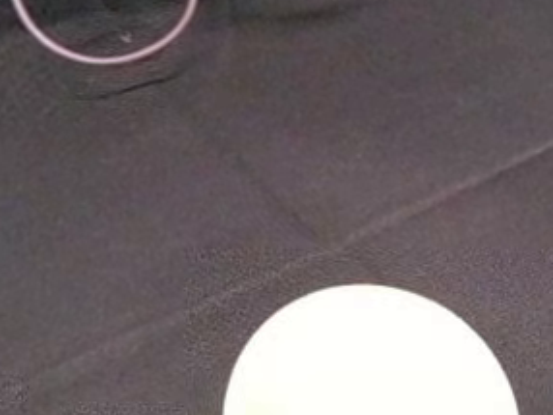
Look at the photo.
In the depth comparison of pixel [349, 89] and pixel [93, 280], the closer one is pixel [93, 280].
The distance between the lens and pixel [366, 311] is 16.8 cm.
The estimated depth of pixel [126, 128] from the camera is 35.3 cm.
The z-distance from the camera to pixel [495, 99] is 35.9 cm.
From the lens, pixel [115, 45] is about 40.1 cm away.
